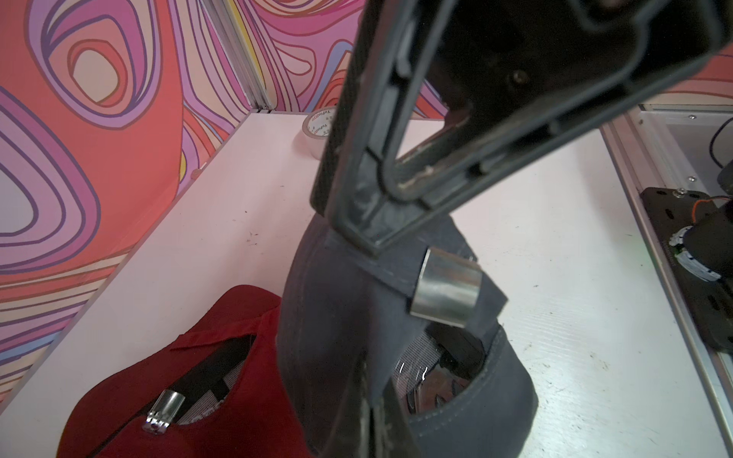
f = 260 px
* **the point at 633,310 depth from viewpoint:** 27.5cm
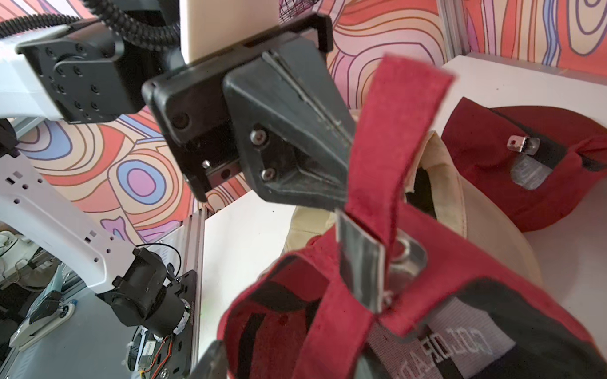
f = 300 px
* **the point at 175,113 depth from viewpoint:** 12.5cm
